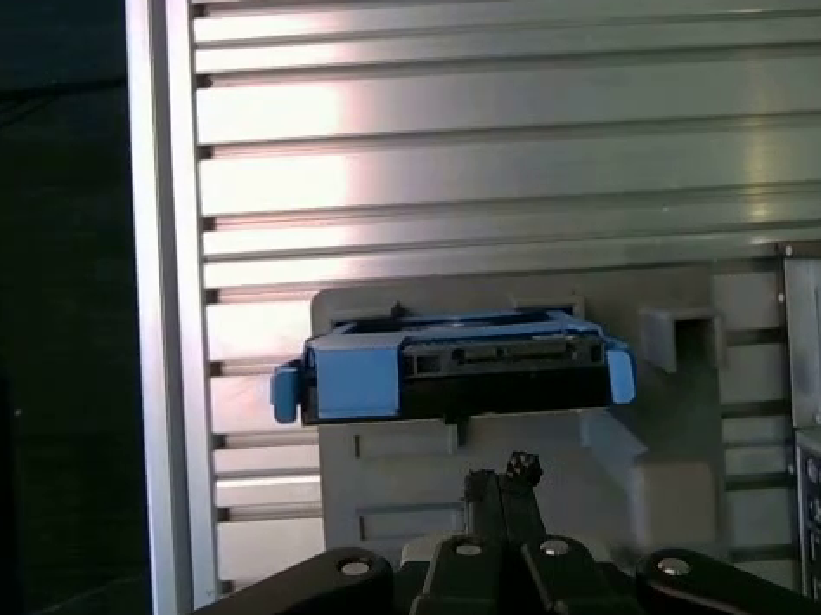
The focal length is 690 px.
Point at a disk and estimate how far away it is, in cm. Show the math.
Location: (458, 368)
Opposite edges: (273, 377), (632, 357)
Size in the image = √((632 - 273)² + (377 - 357)²) = 360 px
Real size ≈ 11.1 cm
Depth = focal length · real size / size in the image = 690 · 11.1 / 360 = 21.3 cm
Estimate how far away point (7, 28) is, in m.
1.216
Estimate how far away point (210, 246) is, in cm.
37.6
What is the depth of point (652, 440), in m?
0.369
